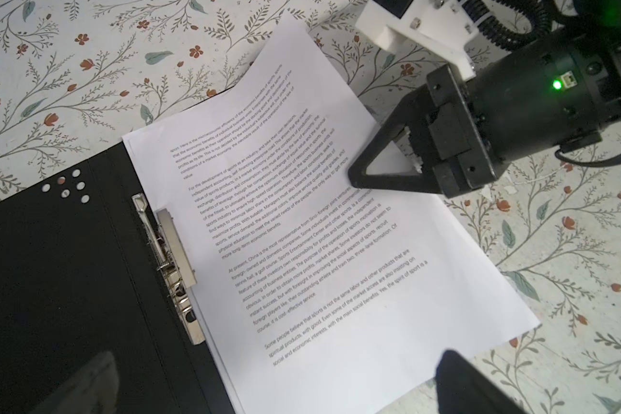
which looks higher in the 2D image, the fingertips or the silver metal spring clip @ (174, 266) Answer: the silver metal spring clip @ (174, 266)
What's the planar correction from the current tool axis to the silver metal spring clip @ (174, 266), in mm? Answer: left: 82; down: 94
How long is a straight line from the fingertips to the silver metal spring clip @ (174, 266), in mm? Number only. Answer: 200
